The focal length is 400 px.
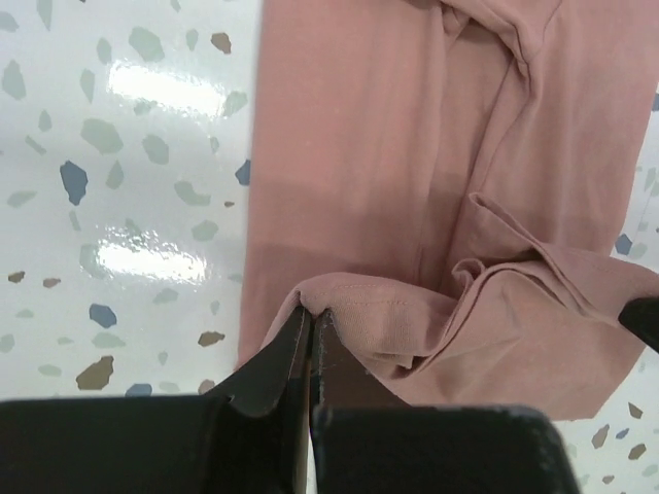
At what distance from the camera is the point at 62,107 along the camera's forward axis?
0.20 meters

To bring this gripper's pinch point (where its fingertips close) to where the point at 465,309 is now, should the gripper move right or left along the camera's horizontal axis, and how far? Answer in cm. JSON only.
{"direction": "right", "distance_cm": 6.3}

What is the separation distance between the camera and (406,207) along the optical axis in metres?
0.23

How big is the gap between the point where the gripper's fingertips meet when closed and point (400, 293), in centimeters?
3.6

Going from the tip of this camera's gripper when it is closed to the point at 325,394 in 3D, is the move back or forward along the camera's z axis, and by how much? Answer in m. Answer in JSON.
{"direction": "back", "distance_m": 0.074}

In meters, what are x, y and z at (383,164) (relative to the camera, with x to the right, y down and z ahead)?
(0.027, -0.049, 0.227)

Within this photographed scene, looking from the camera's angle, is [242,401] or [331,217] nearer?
[242,401]

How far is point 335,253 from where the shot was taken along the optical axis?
0.756 feet

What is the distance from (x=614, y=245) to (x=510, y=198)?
8.3 centimetres

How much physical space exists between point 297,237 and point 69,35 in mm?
147

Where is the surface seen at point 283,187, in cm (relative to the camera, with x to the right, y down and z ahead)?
(-2.9, -3.4, 22.1)

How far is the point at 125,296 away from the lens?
8.69 inches

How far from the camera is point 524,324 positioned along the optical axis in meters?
0.20

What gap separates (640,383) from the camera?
294 mm

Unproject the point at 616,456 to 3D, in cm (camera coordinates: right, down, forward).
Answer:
(21.6, 15.9, 30.6)

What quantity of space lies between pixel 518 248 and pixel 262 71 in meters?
0.15

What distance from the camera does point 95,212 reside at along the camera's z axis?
0.684ft

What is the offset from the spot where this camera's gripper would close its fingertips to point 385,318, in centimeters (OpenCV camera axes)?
(2.8, 0.2, 0.9)

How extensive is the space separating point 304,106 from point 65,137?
12.1 cm

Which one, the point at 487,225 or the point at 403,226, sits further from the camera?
the point at 403,226

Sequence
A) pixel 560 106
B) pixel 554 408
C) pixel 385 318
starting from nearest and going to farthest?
1. pixel 385 318
2. pixel 560 106
3. pixel 554 408

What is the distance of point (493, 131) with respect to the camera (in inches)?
8.88

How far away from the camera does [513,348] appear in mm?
206

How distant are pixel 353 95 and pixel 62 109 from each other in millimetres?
147

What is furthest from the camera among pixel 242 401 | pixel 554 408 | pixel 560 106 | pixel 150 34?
pixel 554 408

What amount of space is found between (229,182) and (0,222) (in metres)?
0.12
